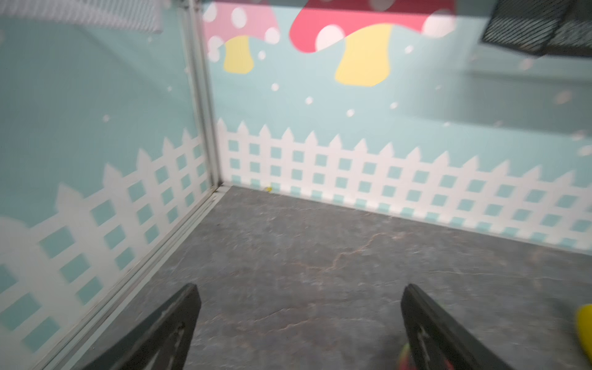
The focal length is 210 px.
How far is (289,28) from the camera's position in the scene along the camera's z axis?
1.364 ft

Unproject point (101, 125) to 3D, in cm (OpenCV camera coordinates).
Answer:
(-29.2, -7.5, 30.6)

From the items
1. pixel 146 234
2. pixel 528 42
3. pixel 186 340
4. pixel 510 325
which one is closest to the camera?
pixel 186 340

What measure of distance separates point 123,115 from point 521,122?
72.7 centimetres

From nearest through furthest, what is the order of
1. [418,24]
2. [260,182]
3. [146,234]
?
[418,24] → [146,234] → [260,182]

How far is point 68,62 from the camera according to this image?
258 mm

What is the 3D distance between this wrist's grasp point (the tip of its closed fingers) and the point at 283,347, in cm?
23.3

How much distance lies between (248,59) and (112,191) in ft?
1.150

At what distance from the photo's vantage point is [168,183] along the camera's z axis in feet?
1.483

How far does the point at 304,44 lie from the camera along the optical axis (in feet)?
1.387

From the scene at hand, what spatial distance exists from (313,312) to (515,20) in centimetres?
46.6

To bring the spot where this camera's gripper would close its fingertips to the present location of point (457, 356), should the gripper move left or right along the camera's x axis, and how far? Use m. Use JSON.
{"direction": "right", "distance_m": 0.050}

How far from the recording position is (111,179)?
332mm

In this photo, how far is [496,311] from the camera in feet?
1.078

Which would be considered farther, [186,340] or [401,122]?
[401,122]

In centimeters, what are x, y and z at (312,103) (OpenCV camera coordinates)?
(3.3, -16.2, 47.1)

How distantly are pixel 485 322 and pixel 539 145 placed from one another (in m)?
0.352

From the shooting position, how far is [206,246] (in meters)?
0.393

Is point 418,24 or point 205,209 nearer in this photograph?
point 418,24

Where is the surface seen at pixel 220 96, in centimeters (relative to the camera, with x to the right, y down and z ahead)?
(-19.0, -18.9, 50.6)

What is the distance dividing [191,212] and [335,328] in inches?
16.47

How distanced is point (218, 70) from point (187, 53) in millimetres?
66

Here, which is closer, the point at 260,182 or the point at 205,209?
the point at 205,209

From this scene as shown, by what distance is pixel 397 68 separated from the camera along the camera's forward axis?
16.13 inches

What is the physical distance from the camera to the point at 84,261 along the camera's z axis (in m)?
0.309

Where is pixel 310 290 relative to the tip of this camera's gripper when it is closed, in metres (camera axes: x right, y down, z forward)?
(0.020, 0.118, 0.242)

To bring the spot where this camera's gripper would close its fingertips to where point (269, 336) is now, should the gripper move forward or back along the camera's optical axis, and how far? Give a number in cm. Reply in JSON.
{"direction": "forward", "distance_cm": 18.4}
